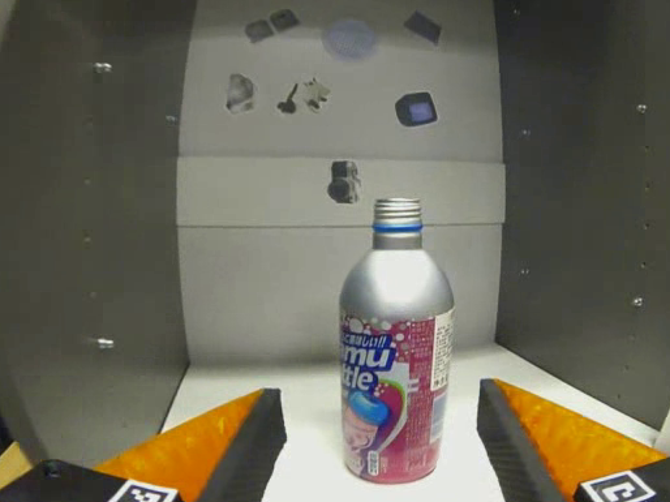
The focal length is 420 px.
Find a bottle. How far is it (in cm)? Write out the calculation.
Pixel: (394, 294)
Edges: (340, 340), (451, 340)
Apparent span = 451 - 340 = 111 px
Physical span ≈ 5.7 cm
Depth = focal length · physical span / apparent span = 420 · 5.7 / 111 = 21.6 cm
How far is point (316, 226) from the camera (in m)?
0.434
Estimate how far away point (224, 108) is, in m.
0.412
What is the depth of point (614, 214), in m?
0.300
